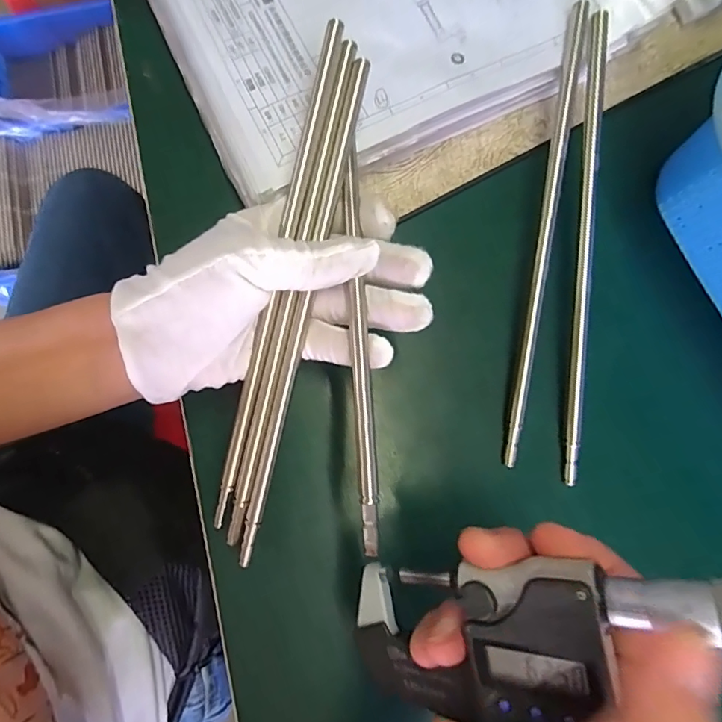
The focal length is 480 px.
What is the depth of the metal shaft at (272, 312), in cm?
22.7
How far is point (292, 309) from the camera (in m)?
0.22
